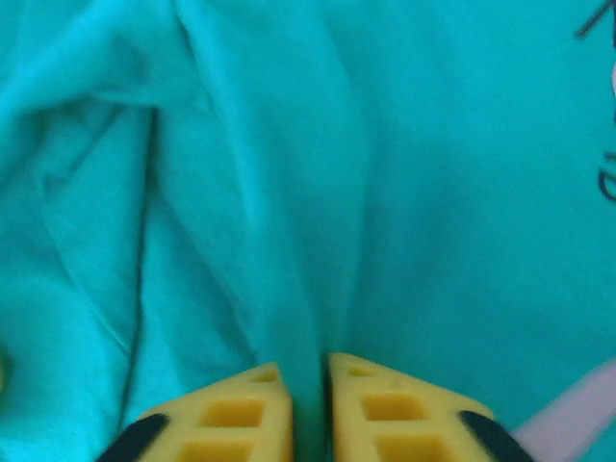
Checking: how far is the t-shirt seen at column 289, row 192 from my camera right now?

4.0 inches

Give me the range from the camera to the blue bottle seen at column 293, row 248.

can't see any blue bottle

